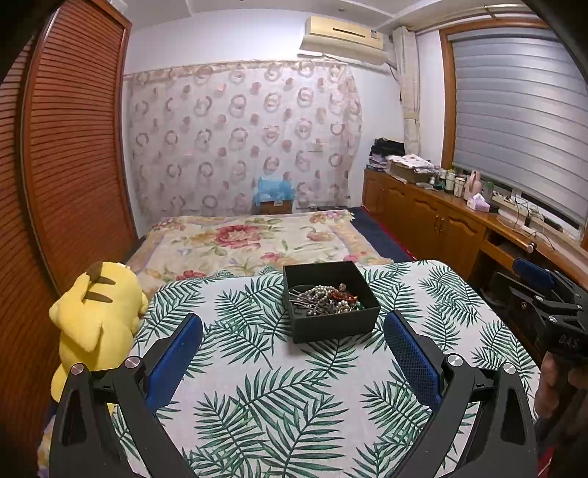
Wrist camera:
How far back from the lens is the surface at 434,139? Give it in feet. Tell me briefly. Its depth is about 5.4ft.
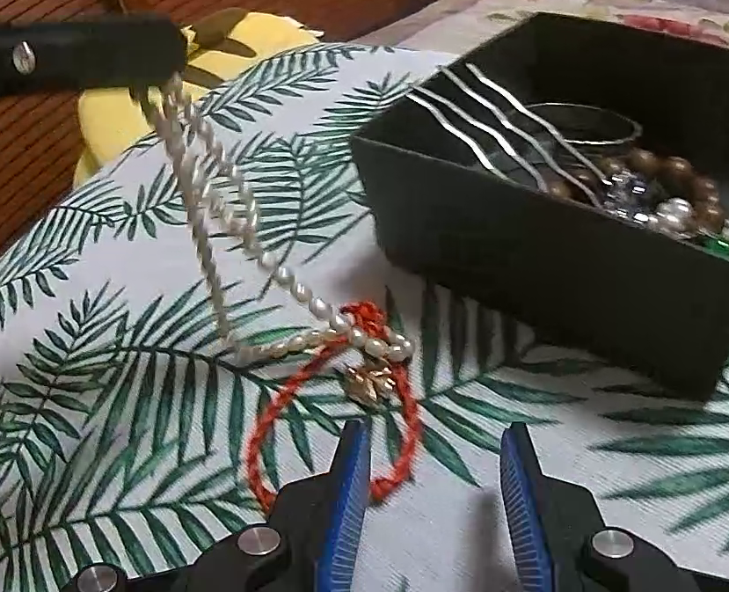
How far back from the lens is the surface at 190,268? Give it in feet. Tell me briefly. Its depth is about 0.8ft.
